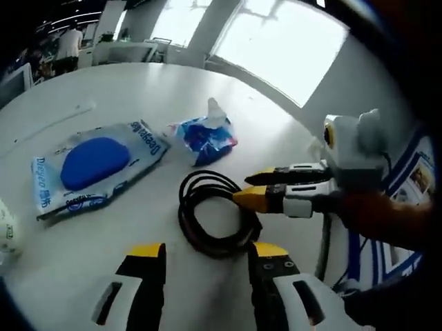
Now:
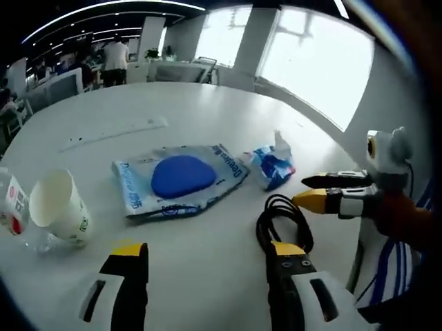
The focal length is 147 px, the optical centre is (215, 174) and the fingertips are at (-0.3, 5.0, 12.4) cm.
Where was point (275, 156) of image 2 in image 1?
[204, 124]
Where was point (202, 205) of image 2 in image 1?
[109, 193]
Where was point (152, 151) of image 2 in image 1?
[67, 139]
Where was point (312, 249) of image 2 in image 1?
[262, 234]
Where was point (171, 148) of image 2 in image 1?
[85, 132]
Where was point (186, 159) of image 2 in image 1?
[100, 142]
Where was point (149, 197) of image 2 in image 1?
[58, 192]
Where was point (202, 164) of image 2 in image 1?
[116, 145]
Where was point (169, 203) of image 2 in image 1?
[74, 195]
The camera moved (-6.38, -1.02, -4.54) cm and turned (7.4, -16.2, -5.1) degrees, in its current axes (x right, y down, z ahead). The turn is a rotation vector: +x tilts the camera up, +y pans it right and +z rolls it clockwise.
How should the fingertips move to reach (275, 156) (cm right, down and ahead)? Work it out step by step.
In image 1: (204, 124)
Lens distortion: too large to triangulate
Depth ≈ 28.1 cm
Right of the camera ≈ 12.5 cm
Down from the camera ≈ -3.7 cm
Offset = (right, down, depth) − fingertips = (12.5, -3.7, 28.1) − (-0.3, 5.0, 12.4) = (12.8, -8.7, 15.7) cm
Between the fingers? no
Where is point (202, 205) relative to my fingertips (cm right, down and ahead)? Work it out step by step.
In image 1: (109, 193)
Lens distortion: too large to triangulate
Depth ≈ 20.5 cm
Right of the camera = (x − centre x) × depth / focal length = (202 − 215) × 20.5 / 147 = -1.8 cm
Down from the camera = (y − centre y) × depth / focal length = (205 − 174) × 20.5 / 147 = 4.3 cm
Offset = (right, down, depth) − fingertips = (-1.8, 4.3, 20.5) − (-0.3, 5.0, 12.4) = (-1.5, -0.7, 8.1) cm
Between the fingers? no
